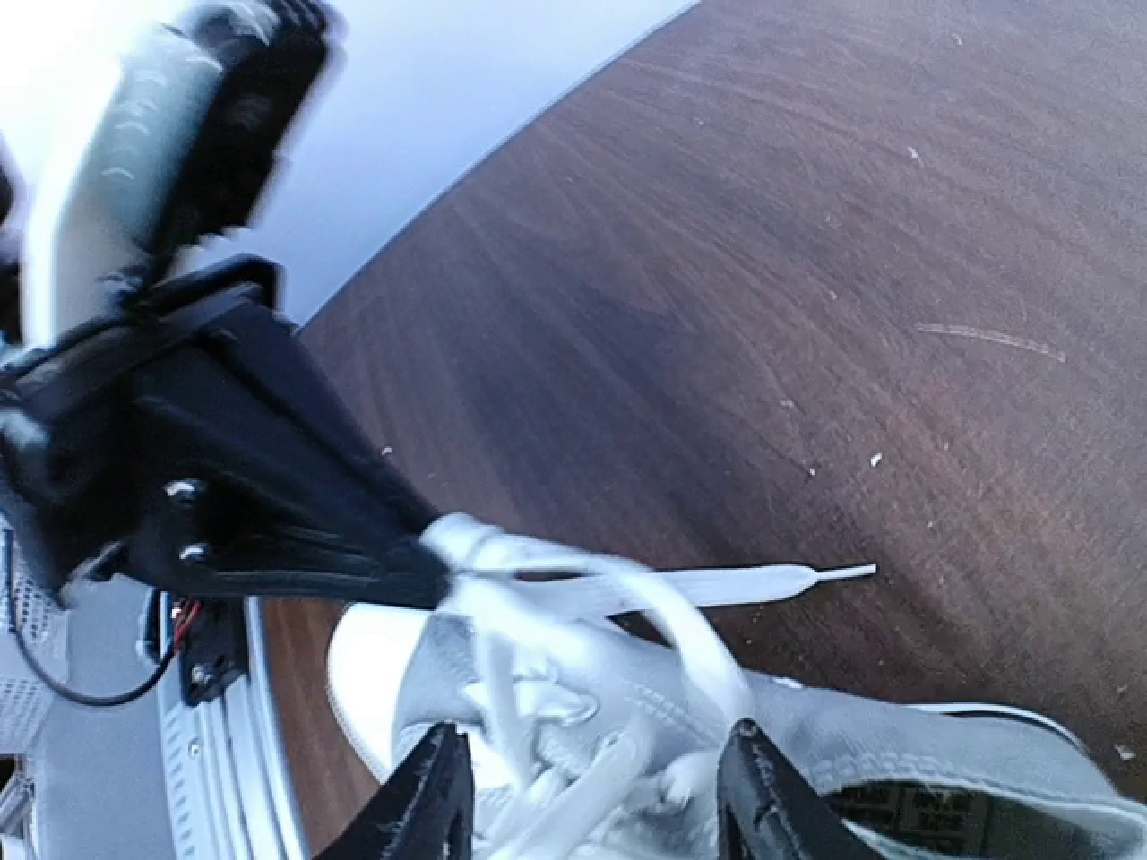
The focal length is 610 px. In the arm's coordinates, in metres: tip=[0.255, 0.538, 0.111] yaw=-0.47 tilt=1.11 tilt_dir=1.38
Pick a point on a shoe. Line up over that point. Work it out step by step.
Shoe: pixel (595, 724)
Going straight down, the gripper lands at: (657, 759)
Offset right in the image ≈ -0.016 m
Offset up in the image ≈ 0.009 m
Image right, in the arm's axes = (cos(yaw), sin(yaw)) = (cos(-0.47), sin(-0.47)) = (0.892, -0.453)
Image up, in the arm's axes = (-sin(yaw), cos(yaw)) = (0.453, 0.892)
Move = offset right × image right + offset up × image up = -0.016 × (0.892, -0.453) + 0.009 × (0.453, 0.892) = (-0.010, 0.015) m
New position = tip + move = (0.255, 0.538) + (-0.010, 0.015) = (0.245, 0.553) m
Distance to move = √((-0.010)² + 0.015²) = 0.018 m
Lined up already (within 0.02 m)? 0.018 < 0.02, so yes
